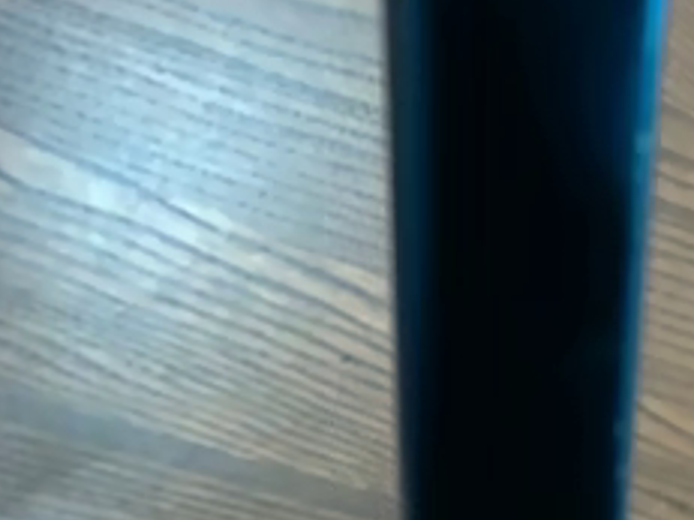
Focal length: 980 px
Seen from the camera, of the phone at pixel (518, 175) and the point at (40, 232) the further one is the point at (40, 232).
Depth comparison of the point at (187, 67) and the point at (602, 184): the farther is the point at (187, 67).
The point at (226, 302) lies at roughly 33 cm from the camera.
